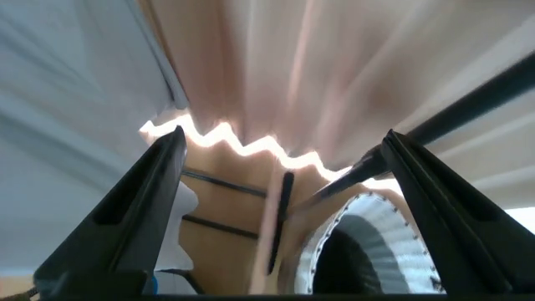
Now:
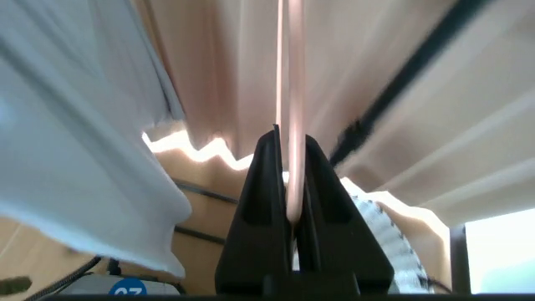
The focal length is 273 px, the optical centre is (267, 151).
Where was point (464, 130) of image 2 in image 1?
[492, 127]
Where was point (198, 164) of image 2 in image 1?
[203, 149]
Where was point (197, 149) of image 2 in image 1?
[202, 134]
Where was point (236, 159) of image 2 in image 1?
[243, 144]
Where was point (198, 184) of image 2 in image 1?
[203, 170]
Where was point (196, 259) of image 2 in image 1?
[202, 246]
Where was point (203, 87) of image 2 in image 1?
[208, 74]
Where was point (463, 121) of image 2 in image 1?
[493, 118]
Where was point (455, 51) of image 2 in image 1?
[500, 45]
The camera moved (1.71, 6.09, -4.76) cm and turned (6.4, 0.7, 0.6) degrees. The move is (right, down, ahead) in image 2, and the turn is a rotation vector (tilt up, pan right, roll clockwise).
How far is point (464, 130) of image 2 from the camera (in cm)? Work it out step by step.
In image 1: (492, 127)
Lens distortion: small
Corrected for the turn = (492, 127) rotated by (-6.4, -0.7, -0.6) degrees = (485, 155)
Parallax in y = 155 - 130 = 25 px
Pixels from centre = 155 - 151 = 4 px
Depth = (focal length × move down - pixels from centre × move ahead) / parallax = (273 × 6.09 - 4 × (-4.76)) / 25 = (1662.57 - (-19.04)) / 25 = 1681.61 / 25 = 67.3 cm
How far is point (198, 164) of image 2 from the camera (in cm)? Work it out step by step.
In image 1: (203, 149)
Lens distortion: small
Corrected for the turn = (203, 149) rotated by (-6.4, -0.7, -0.6) degrees = (199, 180)
Parallax in y = 180 - 164 = 16 px
Pixels from centre = 180 - 151 = 29 px
Depth = (focal length × move down - pixels from centre × move ahead) / parallax = (273 × 6.09 - 29 × (-4.76)) / 16 = (1662.57 - (-138.04)) / 16 = 1800.61 / 16 = 112.5 cm
